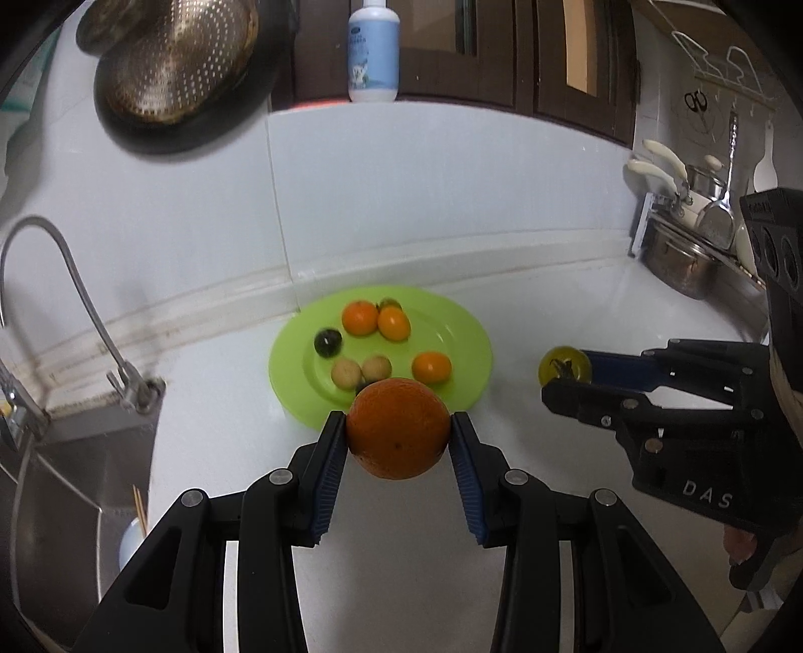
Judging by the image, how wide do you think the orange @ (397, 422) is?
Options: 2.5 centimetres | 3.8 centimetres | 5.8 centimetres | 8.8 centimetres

3.8 centimetres

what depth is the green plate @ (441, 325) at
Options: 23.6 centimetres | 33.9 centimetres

33.9 centimetres

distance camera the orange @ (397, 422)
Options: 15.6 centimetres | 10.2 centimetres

10.2 centimetres

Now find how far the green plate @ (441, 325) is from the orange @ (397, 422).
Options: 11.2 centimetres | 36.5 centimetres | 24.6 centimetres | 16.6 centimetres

24.6 centimetres

